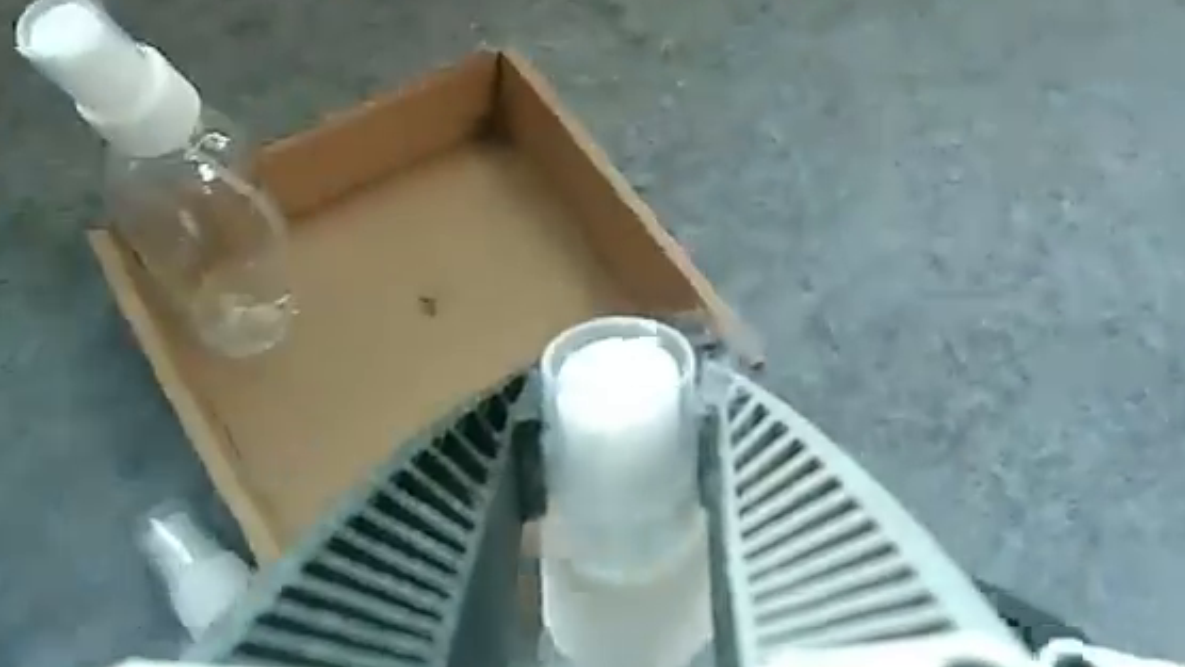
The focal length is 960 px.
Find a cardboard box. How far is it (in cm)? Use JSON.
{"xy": [463, 224], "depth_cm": 35.3}
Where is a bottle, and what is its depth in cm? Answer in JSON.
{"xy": [203, 229], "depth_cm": 27.5}
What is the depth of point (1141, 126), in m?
0.397
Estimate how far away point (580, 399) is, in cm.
12.6
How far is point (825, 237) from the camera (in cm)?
36.1
